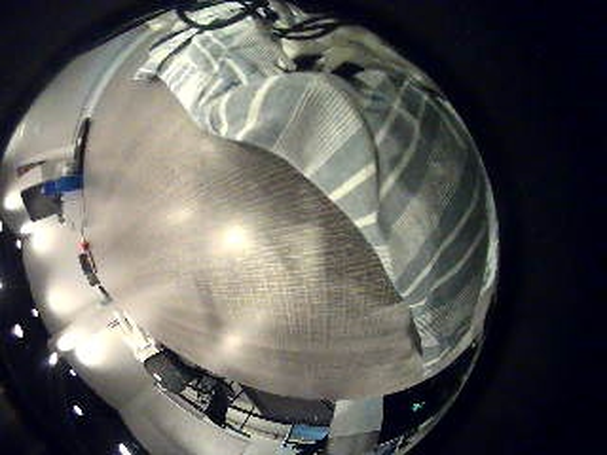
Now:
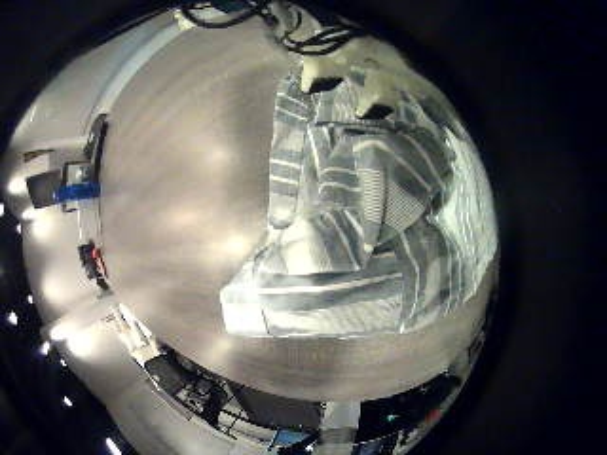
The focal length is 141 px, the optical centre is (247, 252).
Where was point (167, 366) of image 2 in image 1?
[167, 364]
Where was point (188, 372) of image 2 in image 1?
[190, 369]
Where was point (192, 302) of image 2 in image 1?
[130, 245]
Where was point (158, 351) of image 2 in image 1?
[156, 349]
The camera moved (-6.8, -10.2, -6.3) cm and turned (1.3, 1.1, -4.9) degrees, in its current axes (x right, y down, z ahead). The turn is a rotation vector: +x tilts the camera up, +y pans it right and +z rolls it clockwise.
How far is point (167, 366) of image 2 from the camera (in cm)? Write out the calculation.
In image 1: (167, 364)
Lens distortion: too large to triangulate
Depth by eye: about 88.4 cm
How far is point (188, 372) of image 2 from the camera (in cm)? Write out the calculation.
In image 1: (190, 369)
Lens distortion: too large to triangulate
Depth by eye: about 101.9 cm
